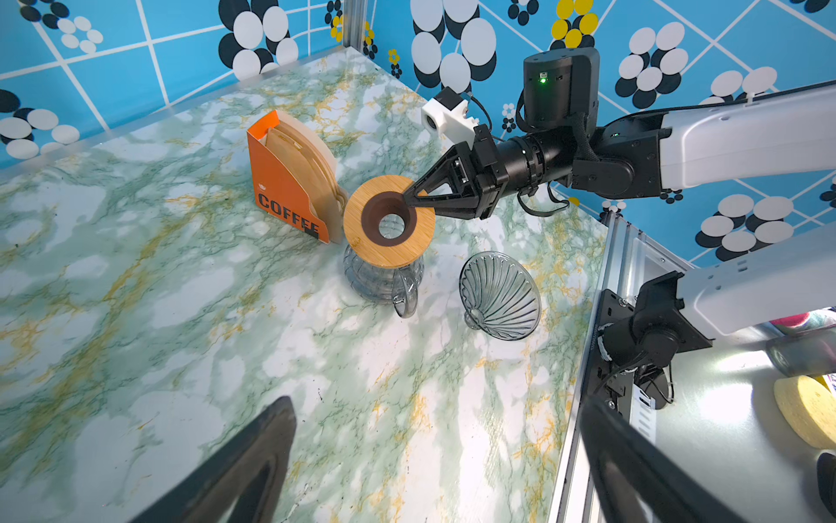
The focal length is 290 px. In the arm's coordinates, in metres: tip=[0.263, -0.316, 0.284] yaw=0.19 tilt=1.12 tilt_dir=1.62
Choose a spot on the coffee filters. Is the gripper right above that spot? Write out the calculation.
Coffee filters: at (307, 154)
Where the gripper would land: (357, 453)
Offset right in the image ≈ -0.114 m
Offset up in the image ≈ 0.290 m
Image right, in the arm's axes = (cos(yaw), sin(yaw)) = (cos(0.19), sin(0.19)) = (0.982, 0.189)
Image up, in the arm's axes = (-sin(yaw), cos(yaw)) = (-0.189, 0.982)
Move = offset right × image right + offset up × image up = -0.114 × (0.982, 0.189) + 0.290 × (-0.189, 0.982) = (-0.167, 0.263) m
Target = tip + move = (0.263, -0.316) + (-0.167, 0.263) = (0.096, -0.053) m
Distance to move = √((-0.167)² + 0.263²) = 0.312 m
Lined up (within 0.02 m)? 0.312 ≥ 0.02, so no
